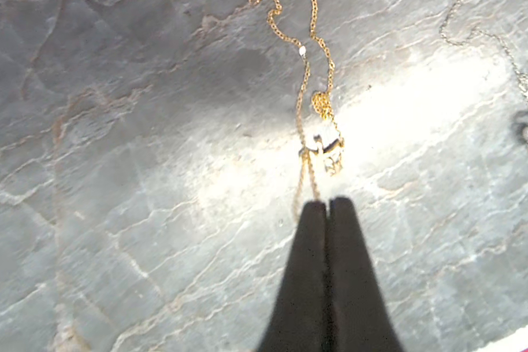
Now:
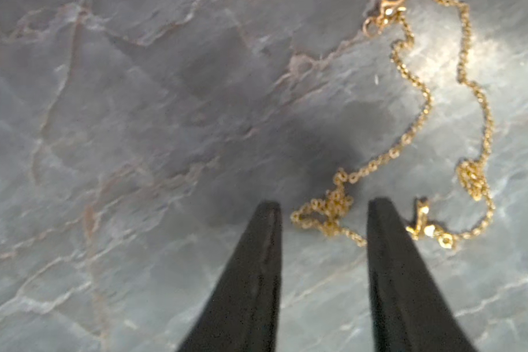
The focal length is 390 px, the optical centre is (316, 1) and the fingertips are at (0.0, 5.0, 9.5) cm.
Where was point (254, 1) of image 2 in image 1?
out of view
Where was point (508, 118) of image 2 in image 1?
[343, 64]
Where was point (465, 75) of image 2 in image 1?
[314, 33]
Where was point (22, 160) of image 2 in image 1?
[16, 83]
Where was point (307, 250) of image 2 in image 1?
[211, 157]
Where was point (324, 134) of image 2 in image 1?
[224, 70]
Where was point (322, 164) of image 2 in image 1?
[223, 92]
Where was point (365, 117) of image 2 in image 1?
[251, 60]
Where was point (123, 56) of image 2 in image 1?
[93, 13]
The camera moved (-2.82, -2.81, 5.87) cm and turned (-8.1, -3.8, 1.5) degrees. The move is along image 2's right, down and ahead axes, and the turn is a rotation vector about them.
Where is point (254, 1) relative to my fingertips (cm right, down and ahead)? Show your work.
In image 1: out of view, so can't triangulate
Depth ≈ 9.4 cm
Right of the camera = (x - centre x) × depth / focal length = (254 - 316) × 9.4 / 390 = -1.5 cm
Down from the camera = (y - centre y) × depth / focal length = (1 - 1) × 9.4 / 390 = 0.0 cm
From the fingertips = (right, down, depth) - fingertips = (-1.5, 0.0, 9.4) - (0.0, 5.0, 9.5) = (-1.5, -5.0, -0.1) cm
If I closed now, would that point be between the fingertips? no
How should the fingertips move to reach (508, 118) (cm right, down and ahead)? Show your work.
In image 1: (343, 64)
Lens distortion: small
With the camera's turn undone = (343, 64) rotated by (8.1, 3.8, -1.5) degrees = (370, 7)
Shift in x = 370 - 508 = -138 px
Pixels from centre = 370 - 316 = 54 px
Depth = (focal length × move right - pixels from centre × move ahead) / shift = (390 × (-2.82) - 54 × 5.87) / (-138) = (-1099.8 - 316.98) / (-138) = -1416.78 / (-138) = 10.3 cm
Right of the camera ≈ 5.1 cm
Down from the camera ≈ 2.9 cm
From the fingertips = (right, down, depth) - fingertips = (5.1, 2.9, 10.3) - (0.0, 5.0, 9.5) = (5.1, -2.1, 0.8) cm
If I closed now, would that point be between the fingertips? no
